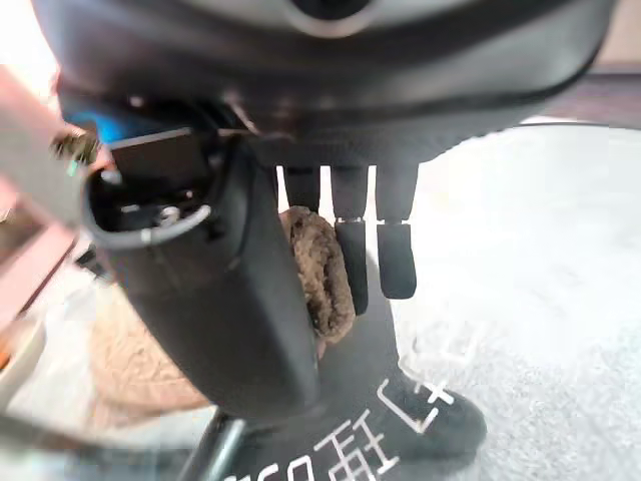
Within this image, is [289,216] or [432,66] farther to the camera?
[289,216]

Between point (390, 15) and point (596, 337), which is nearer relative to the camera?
point (390, 15)

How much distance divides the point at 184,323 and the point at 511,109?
76mm

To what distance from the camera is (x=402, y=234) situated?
0.408ft

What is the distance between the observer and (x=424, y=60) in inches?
1.91

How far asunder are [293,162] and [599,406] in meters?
0.458

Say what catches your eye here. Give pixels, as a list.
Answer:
- brown cloth (322,277)

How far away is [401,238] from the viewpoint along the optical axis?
12.5cm

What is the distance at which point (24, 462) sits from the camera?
0.259m

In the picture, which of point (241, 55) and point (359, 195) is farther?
point (359, 195)

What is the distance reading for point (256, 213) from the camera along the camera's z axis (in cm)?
6.3

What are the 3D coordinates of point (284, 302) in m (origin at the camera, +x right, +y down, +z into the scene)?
(-0.008, 0.013, 0.076)

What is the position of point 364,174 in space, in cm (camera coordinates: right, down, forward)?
(1.8, -2.9, 11.6)

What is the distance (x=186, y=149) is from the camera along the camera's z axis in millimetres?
55

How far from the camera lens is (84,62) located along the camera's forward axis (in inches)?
1.91

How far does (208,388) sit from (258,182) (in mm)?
55

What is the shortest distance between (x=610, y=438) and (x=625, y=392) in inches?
2.38

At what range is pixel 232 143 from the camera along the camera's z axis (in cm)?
6.0
